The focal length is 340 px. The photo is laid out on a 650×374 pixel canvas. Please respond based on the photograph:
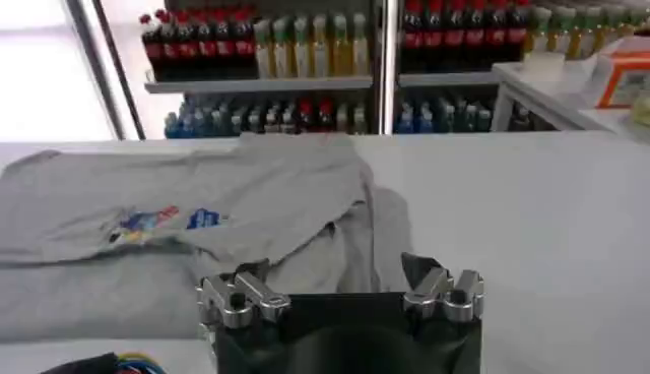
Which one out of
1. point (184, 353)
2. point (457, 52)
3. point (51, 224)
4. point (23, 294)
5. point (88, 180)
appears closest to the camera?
point (184, 353)

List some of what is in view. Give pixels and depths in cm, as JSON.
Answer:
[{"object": "shirt", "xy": [203, 234], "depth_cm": 35.5}]

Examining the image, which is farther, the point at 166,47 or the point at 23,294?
the point at 166,47

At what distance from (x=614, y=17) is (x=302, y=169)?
1.27 meters

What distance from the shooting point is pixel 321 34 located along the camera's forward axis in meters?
1.19

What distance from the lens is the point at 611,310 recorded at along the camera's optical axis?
10.16 inches

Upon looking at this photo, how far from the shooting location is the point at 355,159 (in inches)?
19.74

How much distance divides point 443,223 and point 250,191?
237mm

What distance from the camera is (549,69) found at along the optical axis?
91.7 cm

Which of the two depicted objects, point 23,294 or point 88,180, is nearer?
point 23,294

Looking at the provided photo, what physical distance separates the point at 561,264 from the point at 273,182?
0.33m

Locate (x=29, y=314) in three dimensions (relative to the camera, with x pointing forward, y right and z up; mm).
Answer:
(277, -248, -100)

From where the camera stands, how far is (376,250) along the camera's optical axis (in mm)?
326

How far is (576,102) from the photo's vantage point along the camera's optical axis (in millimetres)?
698

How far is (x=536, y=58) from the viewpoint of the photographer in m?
0.96

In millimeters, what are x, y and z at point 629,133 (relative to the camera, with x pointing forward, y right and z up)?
(556, 501, 100)

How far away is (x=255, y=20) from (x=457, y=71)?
2.532ft

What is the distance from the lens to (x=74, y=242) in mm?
356
